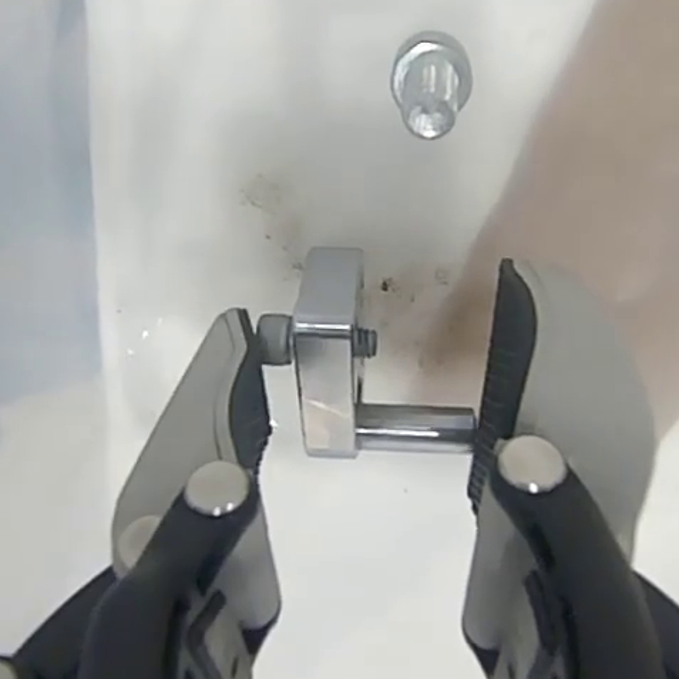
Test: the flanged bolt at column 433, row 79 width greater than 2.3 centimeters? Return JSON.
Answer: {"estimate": false}
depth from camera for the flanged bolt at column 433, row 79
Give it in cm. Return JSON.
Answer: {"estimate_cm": 10.9}
